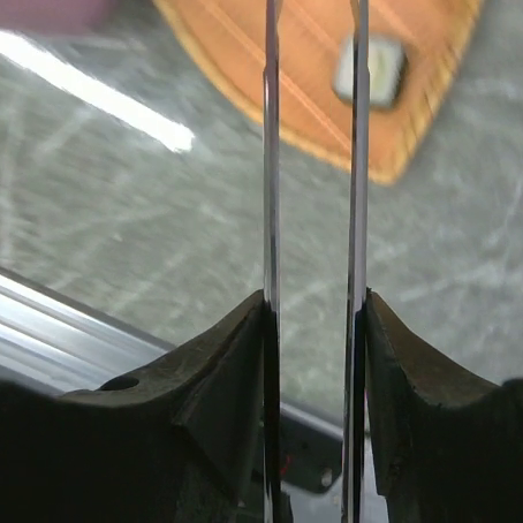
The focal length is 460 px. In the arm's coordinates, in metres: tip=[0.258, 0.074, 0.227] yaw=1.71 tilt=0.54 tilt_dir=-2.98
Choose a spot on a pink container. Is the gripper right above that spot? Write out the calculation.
Pink container: pixel (47, 1)
Where the gripper would land: (331, 178)
Offset right in the image ≈ -0.179 m
Offset up in the image ≈ 0.120 m
Image right, in the arm's axes = (cos(yaw), sin(yaw)) = (cos(1.71), sin(1.71)) = (-0.139, 0.990)
Image up, in the arm's axes = (-sin(yaw), cos(yaw)) = (-0.990, -0.139)
Move = offset right · image right + offset up · image up = -0.179 · (-0.139, 0.990) + 0.120 · (-0.990, -0.139) = (-0.094, -0.194) m
Target = tip + move = (0.258, 0.074) + (-0.094, -0.194) = (0.164, -0.120) m
Length of the move = √((-0.094)² + (-0.194)²) = 0.216 m
Lined up (within 0.02 m)? 0.216 ≥ 0.02, so no
